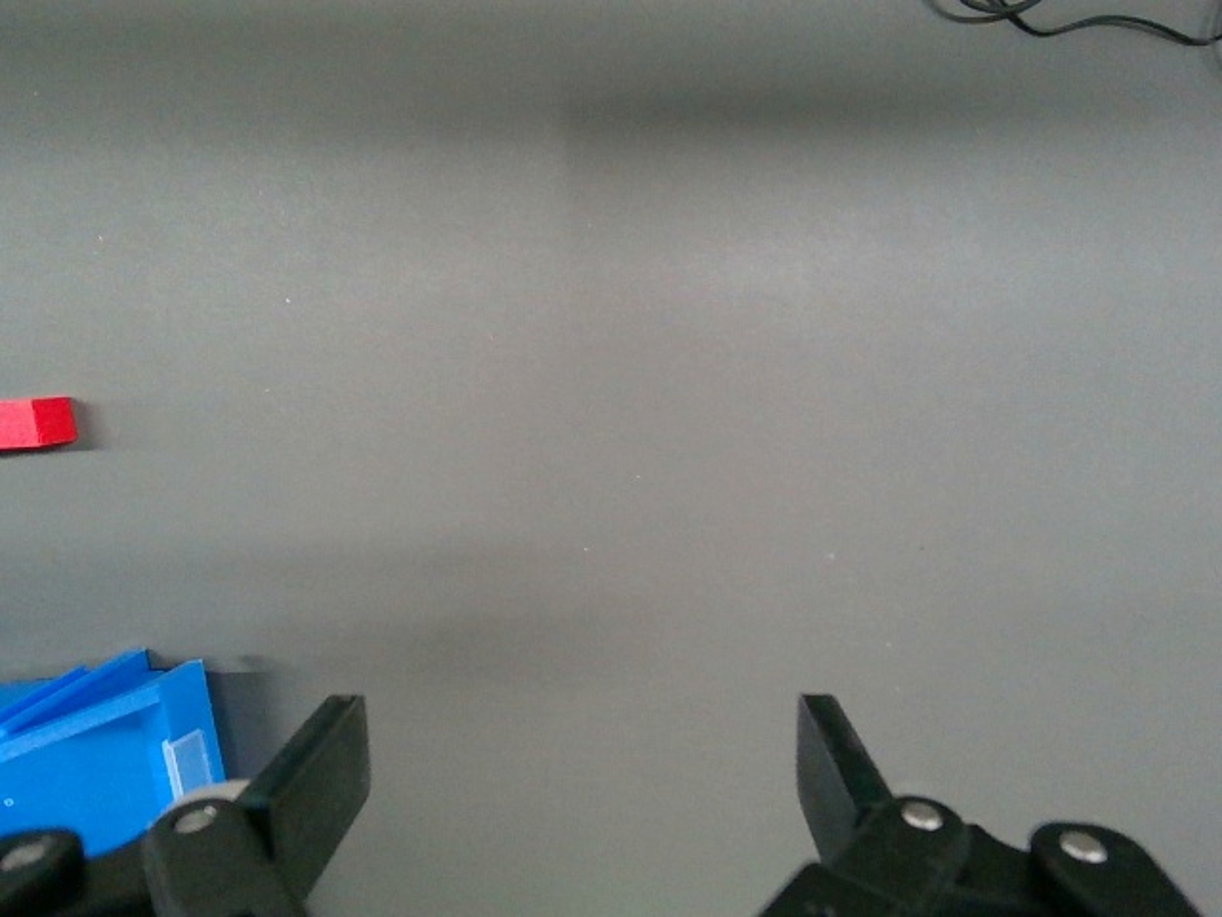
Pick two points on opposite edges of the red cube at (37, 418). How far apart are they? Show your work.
Real size ~ 4.0 cm
Opposite edges: (36, 397), (39, 450)
Size in the image = sqrt((39 - 36)**2 + (450 - 397)**2) = 53 px
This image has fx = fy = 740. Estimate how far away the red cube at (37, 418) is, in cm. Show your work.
Depth = focal length * real size / size in the image = 740 * 4.0 / 53 = 55.8 cm
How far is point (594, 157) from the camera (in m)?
0.531
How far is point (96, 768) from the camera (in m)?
0.606
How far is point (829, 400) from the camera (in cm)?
55.3
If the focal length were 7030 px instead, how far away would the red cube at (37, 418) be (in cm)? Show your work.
Depth = focal length * real size / size in the image = 7030 * 4.0 / 53 = 530.6 cm
